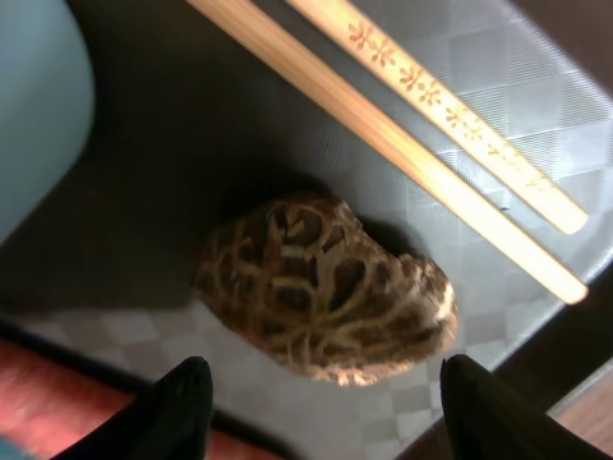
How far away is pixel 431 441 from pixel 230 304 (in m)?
0.096

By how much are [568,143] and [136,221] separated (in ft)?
0.347

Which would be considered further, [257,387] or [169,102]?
[257,387]

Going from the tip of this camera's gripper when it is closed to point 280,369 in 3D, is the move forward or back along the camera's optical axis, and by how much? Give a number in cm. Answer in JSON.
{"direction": "forward", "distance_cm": 3.2}

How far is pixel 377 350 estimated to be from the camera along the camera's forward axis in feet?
0.308

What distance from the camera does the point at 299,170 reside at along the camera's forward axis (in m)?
0.098

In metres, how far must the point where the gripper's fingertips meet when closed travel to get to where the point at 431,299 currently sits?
0.030

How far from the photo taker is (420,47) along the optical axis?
0.276 ft

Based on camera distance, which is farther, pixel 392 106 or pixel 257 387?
pixel 257 387

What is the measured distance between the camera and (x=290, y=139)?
94 millimetres

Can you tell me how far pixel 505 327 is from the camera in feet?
0.396

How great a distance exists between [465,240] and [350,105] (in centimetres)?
4.8

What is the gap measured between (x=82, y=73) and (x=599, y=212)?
12.5 centimetres

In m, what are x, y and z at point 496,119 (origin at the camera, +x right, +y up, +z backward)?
(0.043, 0.025, -0.091)

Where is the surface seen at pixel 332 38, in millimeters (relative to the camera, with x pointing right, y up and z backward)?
(5, 38, -81)

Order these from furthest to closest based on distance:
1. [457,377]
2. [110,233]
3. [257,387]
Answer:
[257,387] → [110,233] → [457,377]

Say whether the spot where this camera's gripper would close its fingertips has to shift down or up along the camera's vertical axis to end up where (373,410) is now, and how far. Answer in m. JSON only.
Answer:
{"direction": "down", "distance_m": 0.026}

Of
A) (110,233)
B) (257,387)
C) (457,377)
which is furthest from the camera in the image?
(257,387)

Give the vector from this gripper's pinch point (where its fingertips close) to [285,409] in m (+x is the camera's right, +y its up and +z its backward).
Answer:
(-0.011, -0.024, -0.040)

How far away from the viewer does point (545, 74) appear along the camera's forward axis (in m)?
0.087

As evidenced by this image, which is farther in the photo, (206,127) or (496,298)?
(496,298)

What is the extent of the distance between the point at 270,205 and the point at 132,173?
3.4 cm

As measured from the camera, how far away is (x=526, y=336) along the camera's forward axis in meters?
0.122

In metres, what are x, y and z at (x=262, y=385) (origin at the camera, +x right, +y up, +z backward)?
(-0.014, -0.048, -0.129)

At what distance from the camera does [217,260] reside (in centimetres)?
8.9

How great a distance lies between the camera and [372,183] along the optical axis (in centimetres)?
9.9

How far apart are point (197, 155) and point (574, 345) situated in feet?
0.376
